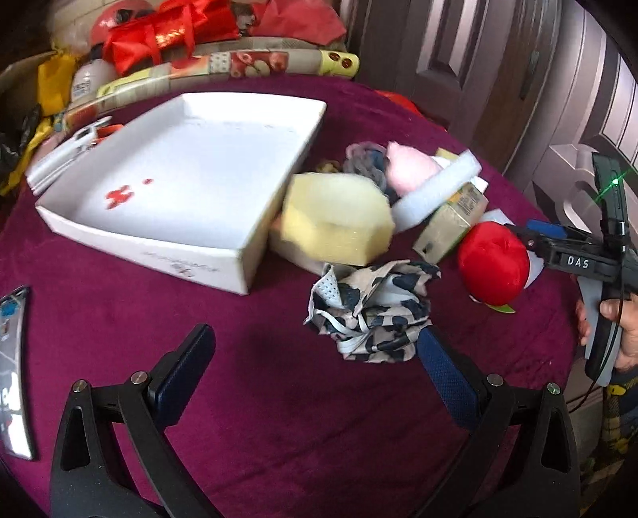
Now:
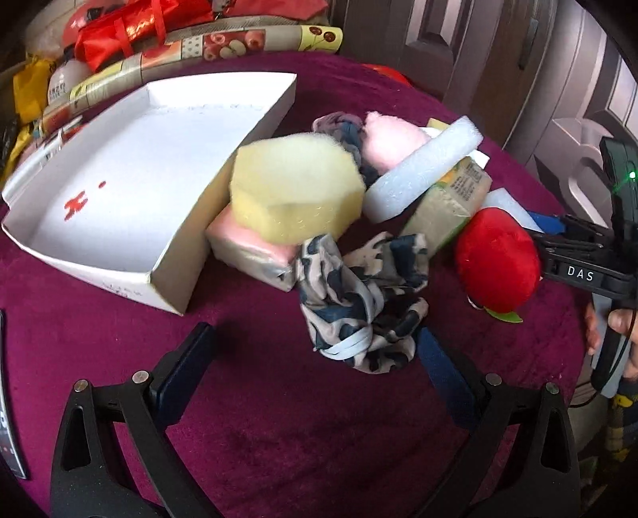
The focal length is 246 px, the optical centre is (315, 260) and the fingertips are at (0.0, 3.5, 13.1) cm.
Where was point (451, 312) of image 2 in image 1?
[456, 304]
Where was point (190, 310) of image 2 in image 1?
[252, 292]
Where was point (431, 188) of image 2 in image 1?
[441, 205]
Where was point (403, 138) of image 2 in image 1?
[418, 166]
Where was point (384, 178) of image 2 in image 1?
[405, 198]
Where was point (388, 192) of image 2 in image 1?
[408, 208]
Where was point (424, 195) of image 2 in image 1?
[436, 210]
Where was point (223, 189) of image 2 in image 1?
[279, 202]
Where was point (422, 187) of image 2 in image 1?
[435, 205]
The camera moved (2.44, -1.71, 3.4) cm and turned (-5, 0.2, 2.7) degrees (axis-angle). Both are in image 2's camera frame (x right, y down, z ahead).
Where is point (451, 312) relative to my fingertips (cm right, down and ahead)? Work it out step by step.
Match in image 1: (456, 304)
Lens distortion: large, but it has little effect on this depth
With the camera's turn undone = (456, 304) rotated by (5, -0.2, -2.7) degrees = (455, 276)
Parallax in y = 276 - 312 = -36 px
Pixels from centre = 276 - 260 = 16 px
Depth = (focal length × move down - pixels from centre × move ahead) / parallax = (246 × (-1.71) - 16 × 3.4) / (-36) = (-420.66 - 54.4) / (-36) = -475.06 / (-36) = 13.2 cm
Right of the camera ≈ 8.3 cm
Down from the camera ≈ 3.2 cm
Offset = (right, down, depth) - fingertips = (8.3, 3.2, 13.2) - (0.0, 3.5, 13.1) = (8.3, -0.3, 0.1) cm
Between the fingers? no
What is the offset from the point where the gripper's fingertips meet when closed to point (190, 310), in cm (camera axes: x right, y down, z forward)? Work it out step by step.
Match in image 1: (252, 292)
Lens distortion: too large to triangulate
Estimated depth ≈ 11.4 cm
Right of the camera ≈ -6.5 cm
Down from the camera ≈ 2.6 cm
Offset = (right, down, depth) - fingertips = (-6.5, 2.6, 11.4) - (0.0, 3.5, 13.1) = (-6.5, -0.9, -1.7) cm
Between the fingers? no
